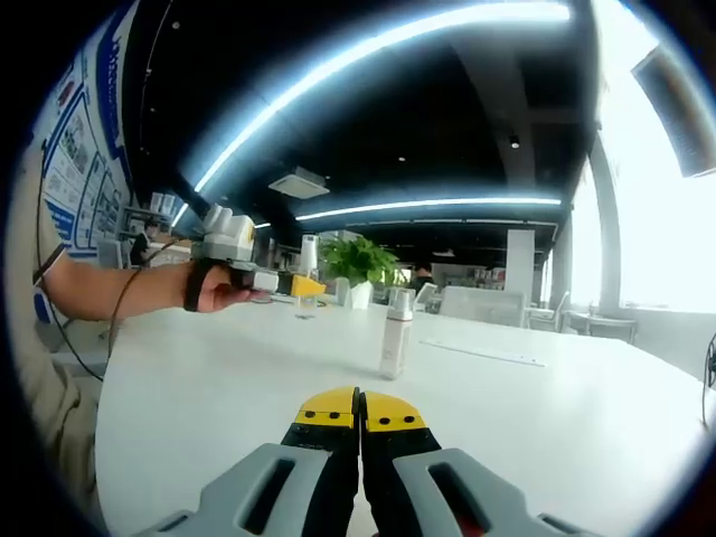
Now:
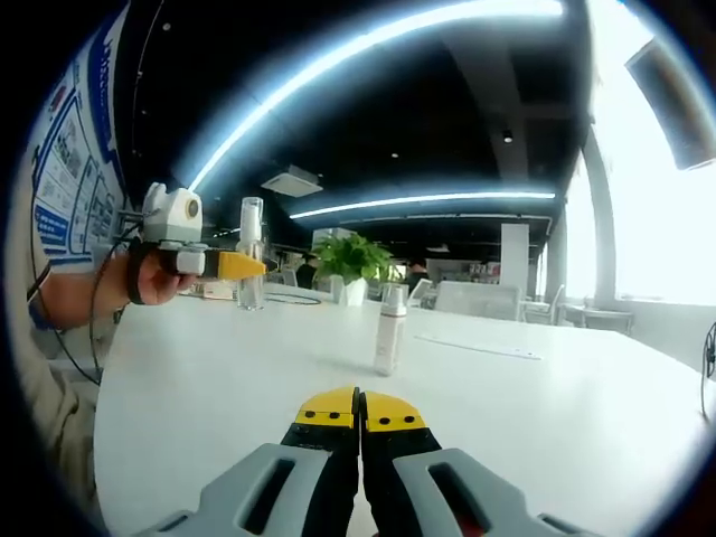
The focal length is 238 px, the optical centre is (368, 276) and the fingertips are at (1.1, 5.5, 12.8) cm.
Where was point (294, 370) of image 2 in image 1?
[301, 374]
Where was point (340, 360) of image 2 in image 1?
[344, 363]
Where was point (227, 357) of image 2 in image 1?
[235, 359]
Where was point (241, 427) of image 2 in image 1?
[242, 429]
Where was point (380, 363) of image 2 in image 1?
[386, 367]
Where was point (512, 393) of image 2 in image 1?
[517, 399]
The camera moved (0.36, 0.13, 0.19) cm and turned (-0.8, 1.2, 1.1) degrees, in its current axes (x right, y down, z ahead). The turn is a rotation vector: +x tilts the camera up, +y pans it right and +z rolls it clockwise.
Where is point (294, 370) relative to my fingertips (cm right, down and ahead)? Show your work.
Same point in image 1: (301, 374)
Lens distortion: small
Corrected for the turn = (301, 374) rotated by (0.8, -1.2, -1.1) degrees = (298, 372)
Disparity in x = 298 - 294 = 4 px, too small to triangulate
Estimated depth: about 27.3 cm
Right of the camera: about -9.2 cm
Down from the camera: about 11.9 cm
Offset = (right, down, depth) - fingertips = (-9.2, 11.9, 27.3) - (1.1, 5.5, 12.8) = (-10.3, 6.4, 14.5) cm
Between the fingers? no
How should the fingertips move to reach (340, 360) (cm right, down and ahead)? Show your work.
Same point in image 1: (344, 363)
Lens distortion: small
Corrected for the turn = (344, 363) rotated by (0.8, -1.2, -1.1) degrees = (341, 360)
Disparity in x = 341 - 340 = 1 px, too small to triangulate
Estimated depth: about 33.6 cm
Right of the camera: about -4.1 cm
Down from the camera: about 12.5 cm
Offset = (right, down, depth) - fingertips = (-4.1, 12.5, 33.6) - (1.1, 5.5, 12.8) = (-5.2, 7.0, 20.8) cm
Between the fingers? no
